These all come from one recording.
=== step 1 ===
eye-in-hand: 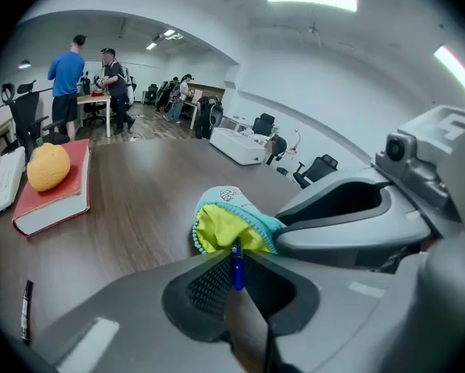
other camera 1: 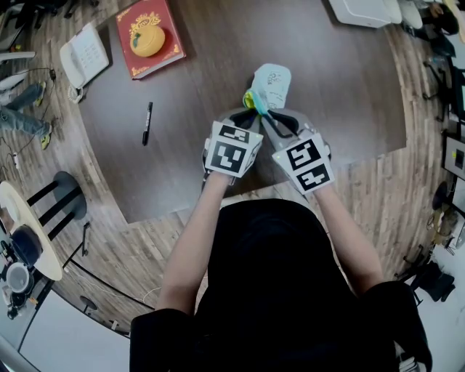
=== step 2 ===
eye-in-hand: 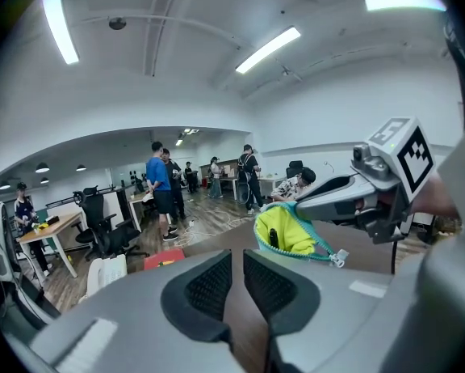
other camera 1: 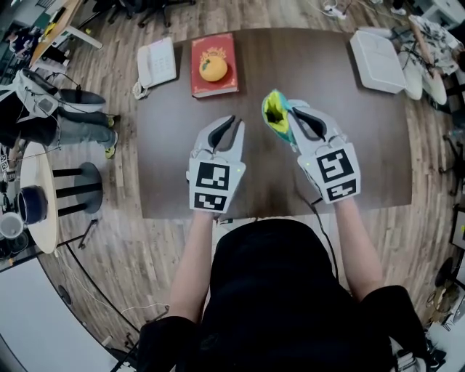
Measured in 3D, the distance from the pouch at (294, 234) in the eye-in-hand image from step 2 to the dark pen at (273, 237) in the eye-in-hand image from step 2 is 1.3 inches.
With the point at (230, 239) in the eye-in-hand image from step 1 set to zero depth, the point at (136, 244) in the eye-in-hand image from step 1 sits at 2.0 inches.
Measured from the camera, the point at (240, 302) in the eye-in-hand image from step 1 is 5.4 inches away.
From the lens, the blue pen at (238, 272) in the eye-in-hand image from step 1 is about 3.9 inches away.
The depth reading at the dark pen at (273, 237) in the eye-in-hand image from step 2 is 6.4 inches.
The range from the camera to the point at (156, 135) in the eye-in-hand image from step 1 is 95.2 inches.
